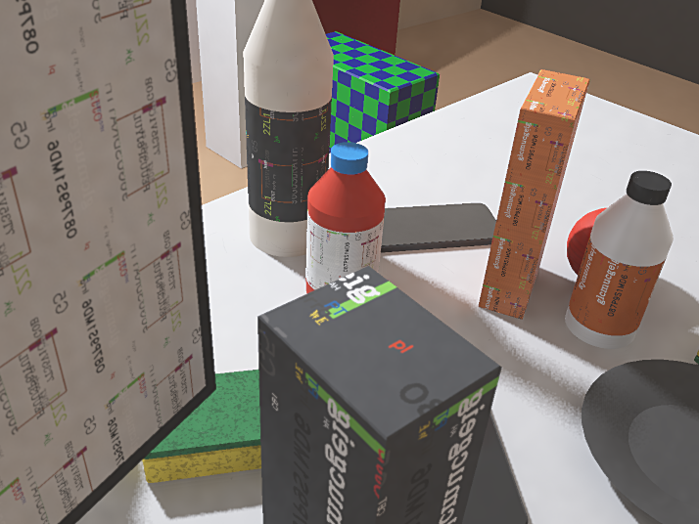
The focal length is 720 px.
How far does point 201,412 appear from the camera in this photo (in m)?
0.486

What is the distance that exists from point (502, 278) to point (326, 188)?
0.172 metres

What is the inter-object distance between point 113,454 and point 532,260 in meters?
0.379

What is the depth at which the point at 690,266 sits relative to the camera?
28.03 inches

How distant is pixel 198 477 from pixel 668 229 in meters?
0.394

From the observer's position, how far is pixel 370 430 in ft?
0.971

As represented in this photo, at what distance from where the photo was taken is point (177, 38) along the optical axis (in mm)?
277

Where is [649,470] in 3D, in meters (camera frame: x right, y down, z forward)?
(0.210, 0.146, 0.501)

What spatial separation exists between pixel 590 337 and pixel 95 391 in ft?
1.421

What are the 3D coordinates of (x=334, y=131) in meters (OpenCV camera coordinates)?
(-0.042, -0.363, 1.990)

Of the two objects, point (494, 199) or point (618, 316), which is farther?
point (494, 199)

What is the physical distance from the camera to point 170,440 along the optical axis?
465mm

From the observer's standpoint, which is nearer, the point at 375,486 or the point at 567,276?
the point at 375,486

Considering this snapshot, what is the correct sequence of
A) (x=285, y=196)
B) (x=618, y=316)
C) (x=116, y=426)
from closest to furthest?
(x=116, y=426) < (x=618, y=316) < (x=285, y=196)

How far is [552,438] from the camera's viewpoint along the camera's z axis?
20.68 inches

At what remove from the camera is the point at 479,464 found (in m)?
0.492

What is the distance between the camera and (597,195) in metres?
0.815
